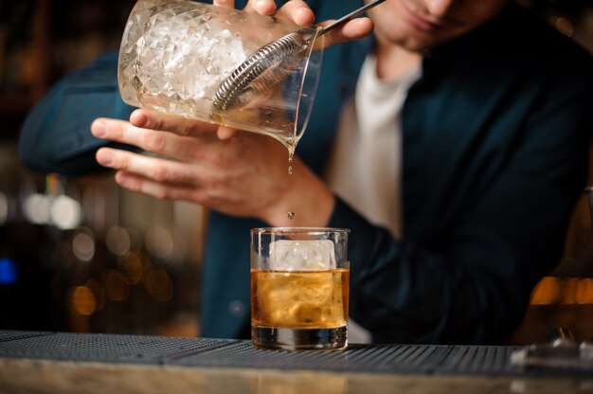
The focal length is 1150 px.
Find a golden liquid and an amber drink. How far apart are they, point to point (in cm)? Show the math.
Golden liquid: pixel (299, 298), depth ≈ 90.3 cm
Amber drink: pixel (299, 288), depth ≈ 90.2 cm
Gap across the image ≈ 0.8 cm
Depth gap = 90.3 - 90.2 = 0.1 cm
Total distance = √(gap across the image² + depth gap²) = √(0.8² + 0.1²) = 0.8 cm
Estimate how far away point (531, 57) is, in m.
1.33
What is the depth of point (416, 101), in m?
1.34
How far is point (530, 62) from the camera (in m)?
1.33
